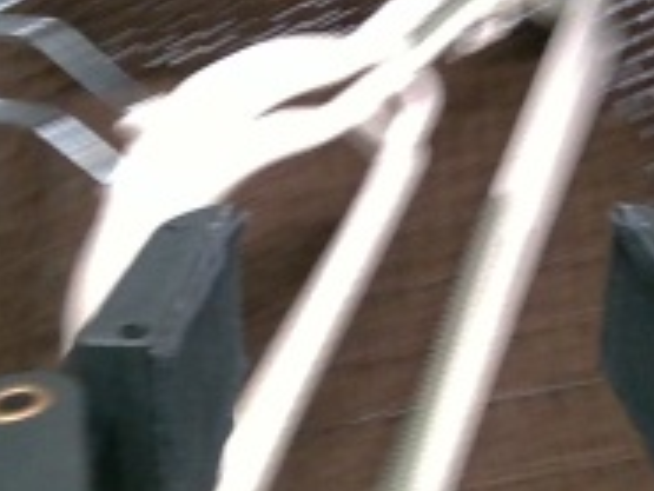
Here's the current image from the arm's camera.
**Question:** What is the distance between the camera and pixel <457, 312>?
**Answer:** Approximately 28.5 centimetres.

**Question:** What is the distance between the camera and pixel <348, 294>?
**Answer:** Approximately 29.1 centimetres.

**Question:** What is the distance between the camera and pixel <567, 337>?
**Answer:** Approximately 27.6 centimetres.

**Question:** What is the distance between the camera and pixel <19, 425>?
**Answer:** Approximately 6.8 centimetres.

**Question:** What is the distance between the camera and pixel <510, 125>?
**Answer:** Approximately 33.5 centimetres.

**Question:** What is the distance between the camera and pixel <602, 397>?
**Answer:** Approximately 26.3 centimetres.

